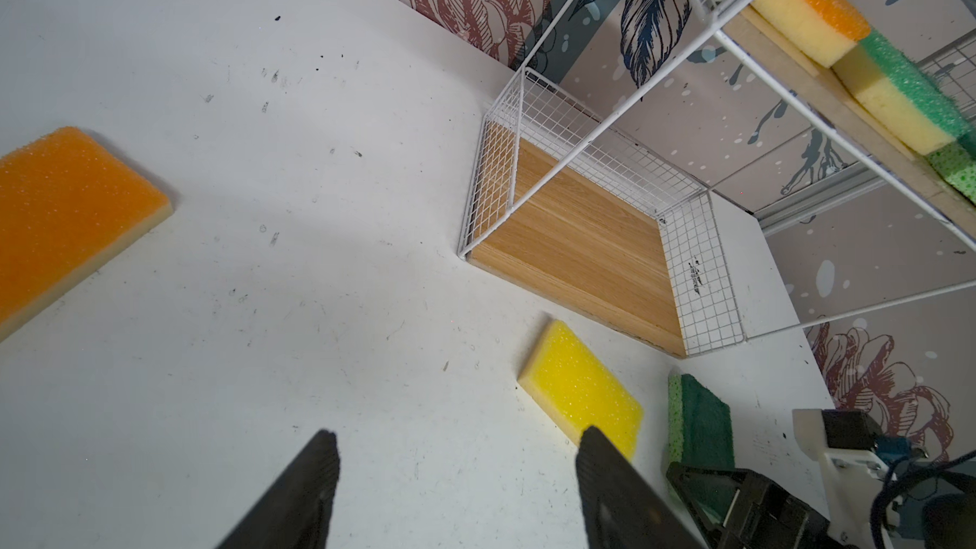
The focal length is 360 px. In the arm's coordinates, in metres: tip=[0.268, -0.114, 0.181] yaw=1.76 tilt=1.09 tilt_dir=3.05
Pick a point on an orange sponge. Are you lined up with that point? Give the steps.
Orange sponge: pixel (42, 215)
Spot straight below the gripper: (317, 466)
Gap right in the picture ~ -0.169 m
Gap up in the picture ~ 0.108 m
Picture right, in the arm's axes = (cos(yaw), sin(yaw)) = (cos(1.76), sin(1.76)) = (-0.188, 0.982)
Picture up, in the arm's axes = (-sin(yaw), cos(yaw)) = (-0.982, -0.188)
Move = gap right * picture right + gap up * picture up = -0.169 * (-0.188, 0.982) + 0.108 * (-0.982, -0.188) = (-0.074, -0.186) m
New position = tip + move = (0.268, -0.114) + (-0.074, -0.186) = (0.194, -0.300) m
Distance to move = sqrt((-0.074)**2 + (-0.186)**2) = 0.200 m
Lined up (within 0.02 m)? 0.200 >= 0.02, so no
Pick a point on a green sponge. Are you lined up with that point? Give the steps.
Green sponge: pixel (701, 442)
Spot straight below the gripper: (317, 466)
Gap right in the picture ~ 0.360 m
Gap up in the picture ~ 0.020 m
Picture right, in the arm's axes = (cos(yaw), sin(yaw)) = (cos(1.76), sin(1.76)) = (-0.188, 0.982)
Picture up, in the arm's axes = (-sin(yaw), cos(yaw)) = (-0.982, -0.188)
Move = gap right * picture right + gap up * picture up = 0.360 * (-0.188, 0.982) + 0.020 * (-0.982, -0.188) = (-0.087, 0.350) m
New position = tip + move = (0.268, -0.114) + (-0.087, 0.350) = (0.181, 0.236) m
Distance to move = sqrt((-0.087)**2 + 0.350**2) = 0.361 m
Lined up (within 0.02 m)? 0.361 >= 0.02, so no
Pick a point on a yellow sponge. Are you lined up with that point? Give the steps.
Yellow sponge: pixel (567, 379)
Spot straight below the gripper: (317, 466)
Gap right in the picture ~ 0.195 m
Gap up in the picture ~ 0.061 m
Picture right, in the arm's axes = (cos(yaw), sin(yaw)) = (cos(1.76), sin(1.76)) = (-0.188, 0.982)
Picture up, in the arm's axes = (-sin(yaw), cos(yaw)) = (-0.982, -0.188)
Move = gap right * picture right + gap up * picture up = 0.195 * (-0.188, 0.982) + 0.061 * (-0.982, -0.188) = (-0.097, 0.180) m
New position = tip + move = (0.268, -0.114) + (-0.097, 0.180) = (0.171, 0.066) m
Distance to move = sqrt((-0.097)**2 + 0.180**2) = 0.204 m
Lined up (within 0.02 m)? 0.204 >= 0.02, so no
